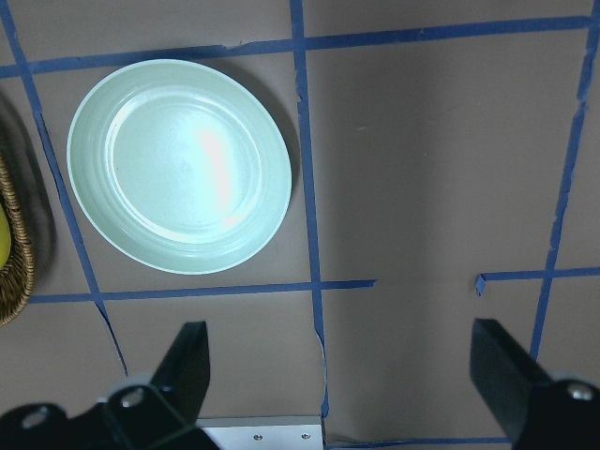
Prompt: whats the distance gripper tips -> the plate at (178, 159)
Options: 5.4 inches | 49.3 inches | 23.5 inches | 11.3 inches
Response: 11.3 inches

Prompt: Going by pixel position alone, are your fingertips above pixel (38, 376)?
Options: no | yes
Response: yes

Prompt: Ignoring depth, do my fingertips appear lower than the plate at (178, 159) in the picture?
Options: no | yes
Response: yes

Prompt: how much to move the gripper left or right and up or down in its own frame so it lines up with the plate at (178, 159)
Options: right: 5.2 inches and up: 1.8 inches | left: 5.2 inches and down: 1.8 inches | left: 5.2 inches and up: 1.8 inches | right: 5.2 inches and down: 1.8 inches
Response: left: 5.2 inches and up: 1.8 inches

